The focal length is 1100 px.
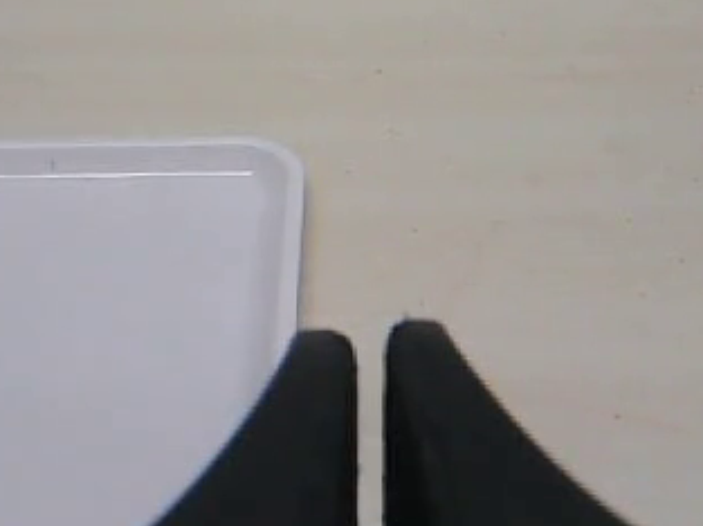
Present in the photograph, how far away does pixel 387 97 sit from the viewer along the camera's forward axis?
0.549m

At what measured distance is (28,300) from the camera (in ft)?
1.432

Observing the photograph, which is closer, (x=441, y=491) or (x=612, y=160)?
(x=441, y=491)

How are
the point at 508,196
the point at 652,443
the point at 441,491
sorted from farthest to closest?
the point at 508,196, the point at 652,443, the point at 441,491

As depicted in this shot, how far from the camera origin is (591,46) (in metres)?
0.586

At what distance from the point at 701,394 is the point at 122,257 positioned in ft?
0.750

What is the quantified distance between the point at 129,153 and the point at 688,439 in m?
0.267

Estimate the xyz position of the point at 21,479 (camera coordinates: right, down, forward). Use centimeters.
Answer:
(-10.8, 7.0, 37.0)

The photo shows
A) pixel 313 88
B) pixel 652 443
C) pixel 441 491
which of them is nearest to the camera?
pixel 441 491

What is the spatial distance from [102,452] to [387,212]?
0.535 ft

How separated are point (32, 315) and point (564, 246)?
214 millimetres

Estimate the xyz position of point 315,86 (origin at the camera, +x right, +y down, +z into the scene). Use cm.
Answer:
(-1.8, -9.0, 56.0)

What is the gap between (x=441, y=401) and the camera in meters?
0.097

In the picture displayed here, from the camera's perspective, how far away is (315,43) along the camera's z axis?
594mm

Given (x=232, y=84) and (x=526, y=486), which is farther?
(x=232, y=84)

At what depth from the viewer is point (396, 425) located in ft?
0.331

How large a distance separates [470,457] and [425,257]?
1.199ft

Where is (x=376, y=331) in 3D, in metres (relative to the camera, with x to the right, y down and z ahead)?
(0.009, 0.025, 0.419)

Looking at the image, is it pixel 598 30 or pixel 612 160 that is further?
pixel 598 30

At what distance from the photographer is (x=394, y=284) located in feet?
1.445

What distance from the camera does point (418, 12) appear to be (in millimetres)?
622

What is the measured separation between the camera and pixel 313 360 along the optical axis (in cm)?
10.6

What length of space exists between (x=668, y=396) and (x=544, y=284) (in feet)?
0.223
